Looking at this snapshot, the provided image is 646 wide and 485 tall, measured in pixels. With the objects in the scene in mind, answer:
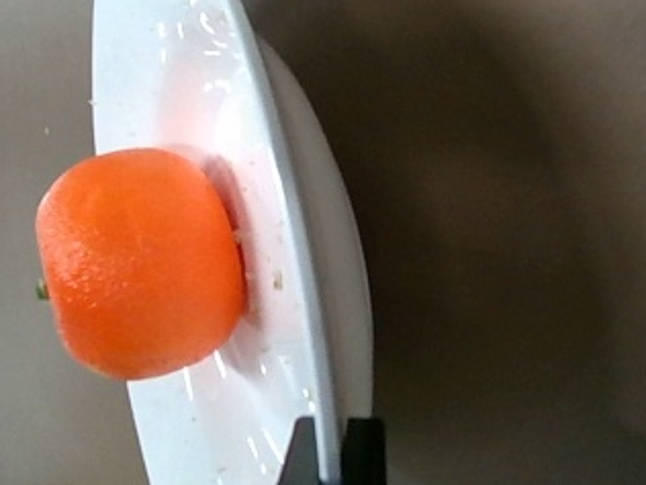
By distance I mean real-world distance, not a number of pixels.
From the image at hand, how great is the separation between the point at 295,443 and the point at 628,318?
74 mm

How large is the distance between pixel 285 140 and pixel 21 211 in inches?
16.47

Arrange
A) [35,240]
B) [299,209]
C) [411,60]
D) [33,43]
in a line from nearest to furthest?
[299,209], [411,60], [33,43], [35,240]

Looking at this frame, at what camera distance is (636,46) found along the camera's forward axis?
14.7 centimetres

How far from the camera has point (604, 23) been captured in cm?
15.2

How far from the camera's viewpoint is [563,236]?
173 millimetres

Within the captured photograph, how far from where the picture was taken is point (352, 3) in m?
0.21

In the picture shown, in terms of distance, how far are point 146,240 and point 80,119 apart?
7.66 inches

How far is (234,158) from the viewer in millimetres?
235

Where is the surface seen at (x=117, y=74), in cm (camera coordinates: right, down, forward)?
(-7.0, -5.8, 27.4)

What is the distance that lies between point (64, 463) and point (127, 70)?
0.38 meters

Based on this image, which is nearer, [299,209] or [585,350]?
[299,209]

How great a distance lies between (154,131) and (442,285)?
4.69 inches

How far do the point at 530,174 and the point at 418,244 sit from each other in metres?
0.05

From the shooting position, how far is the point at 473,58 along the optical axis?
18.3 centimetres

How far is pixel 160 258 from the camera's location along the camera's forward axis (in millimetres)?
230

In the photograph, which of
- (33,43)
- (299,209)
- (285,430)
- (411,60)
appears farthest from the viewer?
(33,43)

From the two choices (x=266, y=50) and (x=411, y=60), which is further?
(x=411, y=60)

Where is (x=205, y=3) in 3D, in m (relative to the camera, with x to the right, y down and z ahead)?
(-0.032, -0.065, 0.214)

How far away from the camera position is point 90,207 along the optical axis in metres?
0.23

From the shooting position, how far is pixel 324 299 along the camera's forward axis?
14.9 cm

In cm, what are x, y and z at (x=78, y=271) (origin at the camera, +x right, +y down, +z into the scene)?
(-6.8, 0.8, 23.0)

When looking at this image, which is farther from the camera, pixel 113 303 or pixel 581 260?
pixel 113 303
